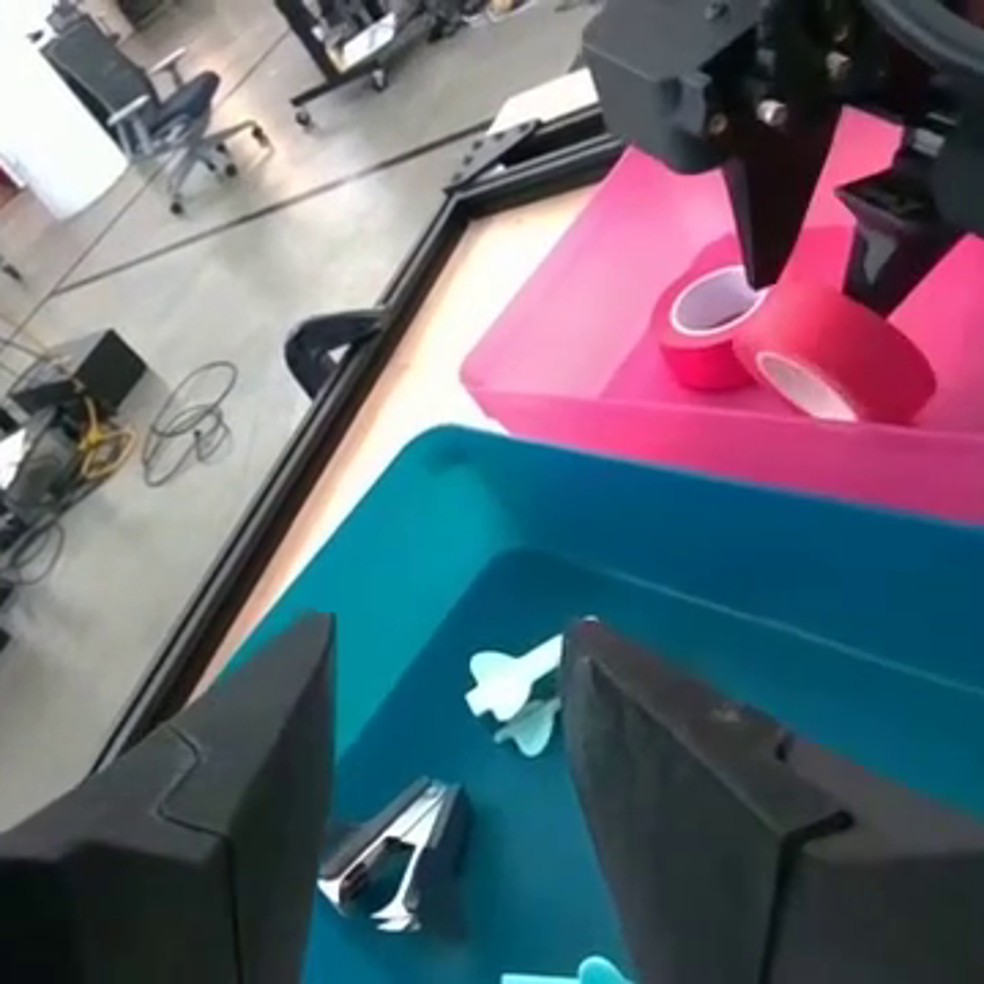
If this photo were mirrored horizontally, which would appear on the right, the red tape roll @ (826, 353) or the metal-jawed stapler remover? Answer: The metal-jawed stapler remover
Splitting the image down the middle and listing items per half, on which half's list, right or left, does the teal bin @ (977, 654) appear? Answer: Right
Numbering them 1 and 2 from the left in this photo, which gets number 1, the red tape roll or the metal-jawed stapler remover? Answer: The metal-jawed stapler remover
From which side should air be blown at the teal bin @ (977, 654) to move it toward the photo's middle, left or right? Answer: Right
